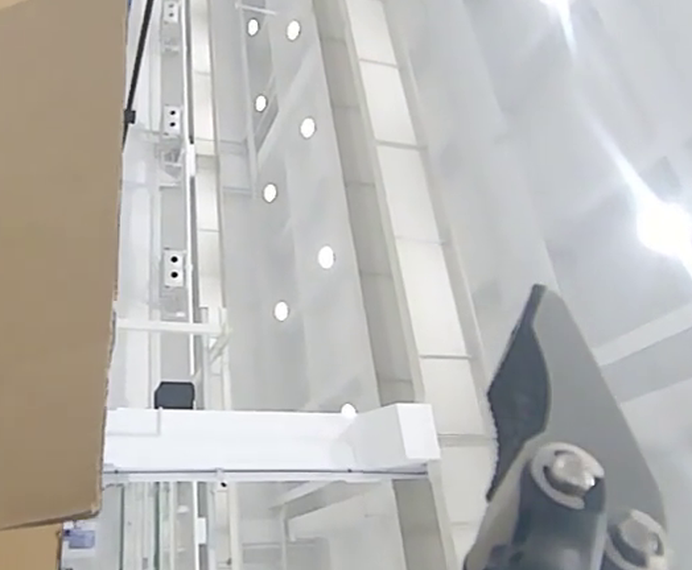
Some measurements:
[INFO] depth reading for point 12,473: 0.17 m
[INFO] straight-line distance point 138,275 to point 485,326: 3.48 m
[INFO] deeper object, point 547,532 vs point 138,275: Point 138,275
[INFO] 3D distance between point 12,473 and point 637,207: 4.78 m
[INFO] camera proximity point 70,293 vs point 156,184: Point 70,293
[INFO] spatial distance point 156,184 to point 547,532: 7.12 m
